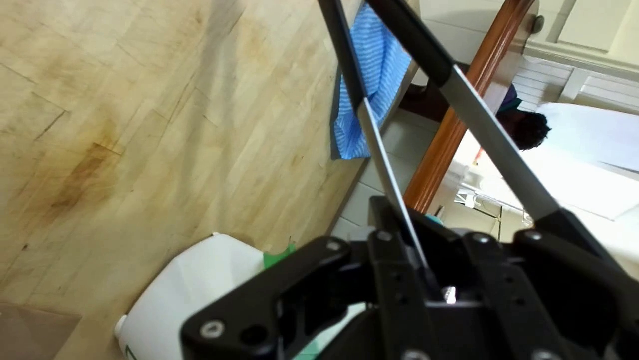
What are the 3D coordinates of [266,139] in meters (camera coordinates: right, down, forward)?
(-0.063, -0.047, 0.414)

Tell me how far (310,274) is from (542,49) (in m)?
0.84

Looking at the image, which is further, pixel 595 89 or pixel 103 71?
pixel 595 89

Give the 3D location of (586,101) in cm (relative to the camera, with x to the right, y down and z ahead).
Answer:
(150.3, -45.2, 209.0)

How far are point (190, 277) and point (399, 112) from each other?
0.59 m

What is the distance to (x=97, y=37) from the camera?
0.739 ft

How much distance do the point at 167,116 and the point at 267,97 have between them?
0.398 feet

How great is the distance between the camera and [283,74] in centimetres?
39.3

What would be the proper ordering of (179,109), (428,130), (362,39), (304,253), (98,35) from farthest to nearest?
1. (428,130)
2. (362,39)
3. (179,109)
4. (98,35)
5. (304,253)

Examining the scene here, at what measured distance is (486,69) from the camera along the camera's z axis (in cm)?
57.1

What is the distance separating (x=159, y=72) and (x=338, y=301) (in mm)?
228

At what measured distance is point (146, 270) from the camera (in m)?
0.33

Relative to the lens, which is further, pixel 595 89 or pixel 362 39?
pixel 595 89

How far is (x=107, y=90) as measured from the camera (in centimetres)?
24.2

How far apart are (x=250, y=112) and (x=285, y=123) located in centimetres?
6.6

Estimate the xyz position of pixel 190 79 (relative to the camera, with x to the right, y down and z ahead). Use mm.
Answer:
(-106, -82, 295)

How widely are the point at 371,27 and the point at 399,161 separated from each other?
1.111ft

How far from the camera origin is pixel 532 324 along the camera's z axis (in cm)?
7.8

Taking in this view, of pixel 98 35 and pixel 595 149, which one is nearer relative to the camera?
pixel 98 35

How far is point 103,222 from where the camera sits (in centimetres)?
27.5

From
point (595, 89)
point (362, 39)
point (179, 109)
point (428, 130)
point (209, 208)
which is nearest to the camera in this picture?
point (179, 109)

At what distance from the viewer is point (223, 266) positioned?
333mm

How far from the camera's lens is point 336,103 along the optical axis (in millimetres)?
514
